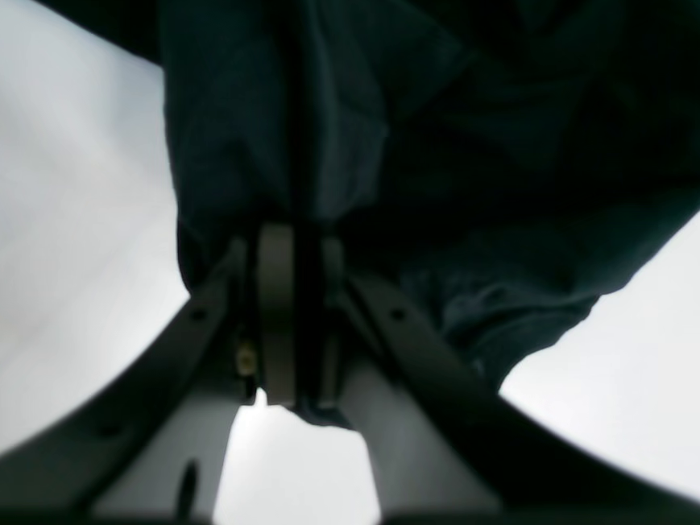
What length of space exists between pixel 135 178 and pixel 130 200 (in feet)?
0.04

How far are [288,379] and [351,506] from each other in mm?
163

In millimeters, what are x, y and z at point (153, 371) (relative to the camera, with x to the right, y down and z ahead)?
(-31, 17, 66)

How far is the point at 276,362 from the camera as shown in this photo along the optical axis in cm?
10.2

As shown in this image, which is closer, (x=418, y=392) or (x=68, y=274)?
(x=418, y=392)

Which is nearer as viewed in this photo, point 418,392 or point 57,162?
point 418,392

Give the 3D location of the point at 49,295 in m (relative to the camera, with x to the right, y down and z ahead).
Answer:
(-0.149, 0.016, 0.202)

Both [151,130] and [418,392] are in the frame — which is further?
[151,130]

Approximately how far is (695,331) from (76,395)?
33.6 centimetres

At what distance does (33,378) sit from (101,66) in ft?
0.52

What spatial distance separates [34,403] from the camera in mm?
200

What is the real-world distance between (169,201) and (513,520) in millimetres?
210

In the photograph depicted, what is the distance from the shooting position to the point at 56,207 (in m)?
0.20

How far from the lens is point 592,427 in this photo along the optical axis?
0.842 ft

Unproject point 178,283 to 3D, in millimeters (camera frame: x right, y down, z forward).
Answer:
(-87, 11, 214)

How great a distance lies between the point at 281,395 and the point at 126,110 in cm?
17.8

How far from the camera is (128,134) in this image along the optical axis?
0.692 feet

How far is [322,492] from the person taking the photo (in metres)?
0.23

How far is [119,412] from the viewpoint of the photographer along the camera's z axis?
57 mm

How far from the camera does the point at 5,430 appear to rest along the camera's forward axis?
0.650ft

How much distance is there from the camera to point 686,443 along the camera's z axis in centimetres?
26.6
